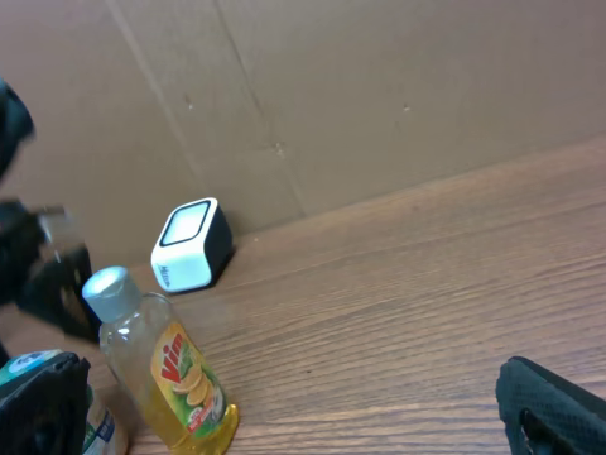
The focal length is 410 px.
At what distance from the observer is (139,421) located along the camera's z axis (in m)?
0.384

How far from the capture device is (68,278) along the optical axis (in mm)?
298

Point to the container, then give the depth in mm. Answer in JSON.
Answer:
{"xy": [101, 427], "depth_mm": 332}

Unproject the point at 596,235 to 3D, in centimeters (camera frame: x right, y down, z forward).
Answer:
(27.1, 0.8, 37.4)

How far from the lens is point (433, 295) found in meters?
0.386

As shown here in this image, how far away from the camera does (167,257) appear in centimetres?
56.3

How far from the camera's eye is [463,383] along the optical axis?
0.959ft

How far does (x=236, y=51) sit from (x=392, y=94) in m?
0.222

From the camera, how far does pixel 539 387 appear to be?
0.079m

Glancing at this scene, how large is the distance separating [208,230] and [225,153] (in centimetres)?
13.7

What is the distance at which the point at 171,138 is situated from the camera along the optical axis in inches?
25.20

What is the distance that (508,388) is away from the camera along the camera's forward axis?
91 mm

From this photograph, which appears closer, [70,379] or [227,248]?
[70,379]

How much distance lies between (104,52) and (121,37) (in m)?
0.039

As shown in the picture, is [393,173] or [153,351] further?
[393,173]

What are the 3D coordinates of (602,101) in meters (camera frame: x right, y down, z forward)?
(0.386, -0.161, 0.520)

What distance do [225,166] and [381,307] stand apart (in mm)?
363
